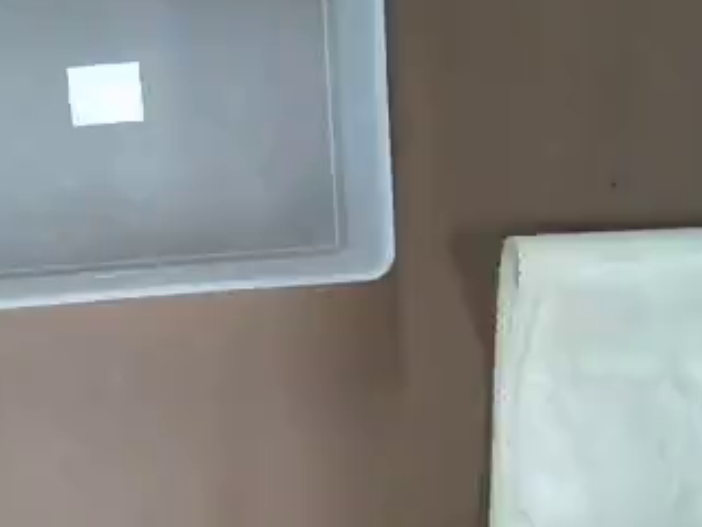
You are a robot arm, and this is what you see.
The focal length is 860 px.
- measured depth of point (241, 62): 21.9 inches
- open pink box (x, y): not in the image
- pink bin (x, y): not visible
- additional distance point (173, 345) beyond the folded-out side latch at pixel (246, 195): not in frame
